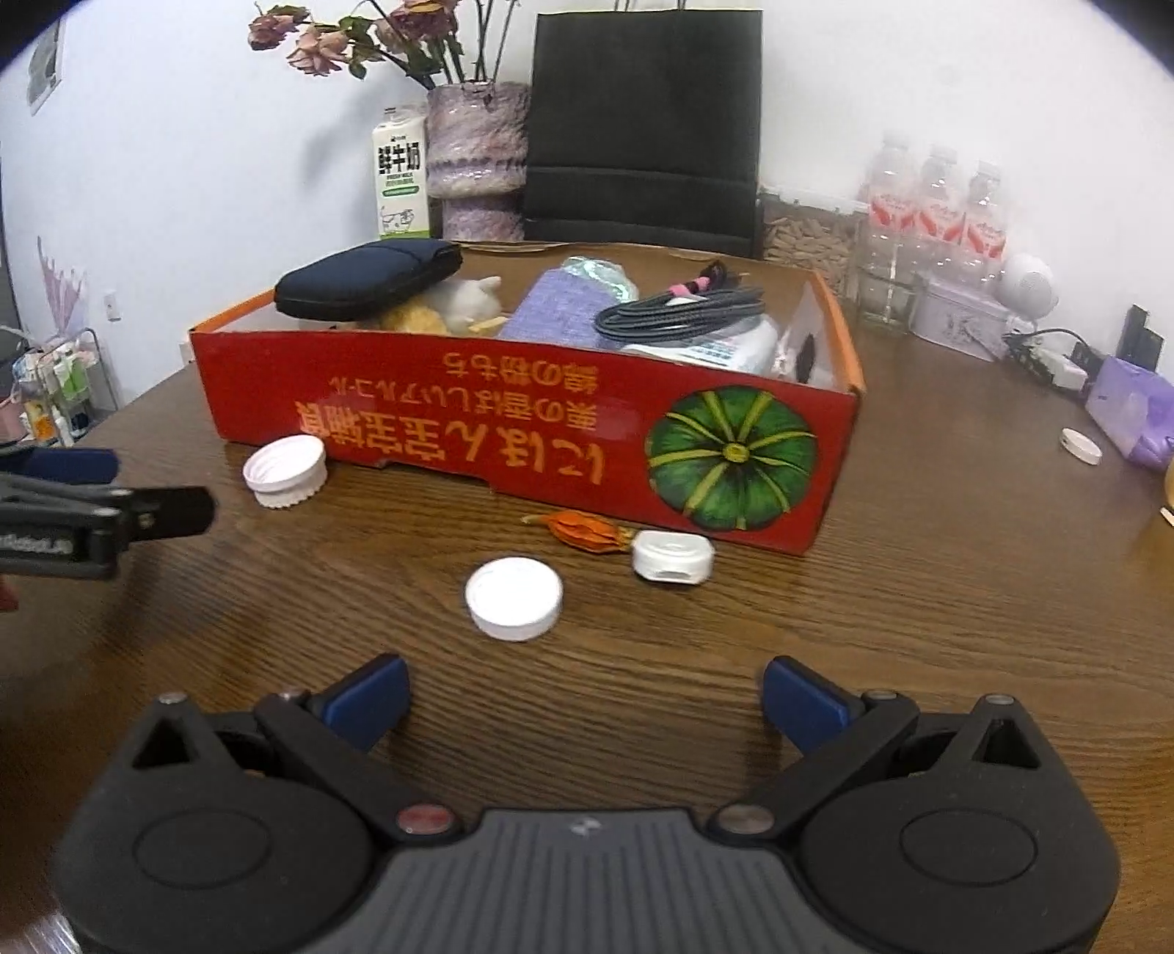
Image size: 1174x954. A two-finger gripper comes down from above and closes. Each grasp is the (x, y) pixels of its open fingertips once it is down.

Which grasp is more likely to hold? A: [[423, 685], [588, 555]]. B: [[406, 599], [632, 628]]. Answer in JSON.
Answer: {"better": "B", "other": "blocked"}

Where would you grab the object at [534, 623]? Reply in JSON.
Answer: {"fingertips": [[438, 616], [593, 599]]}

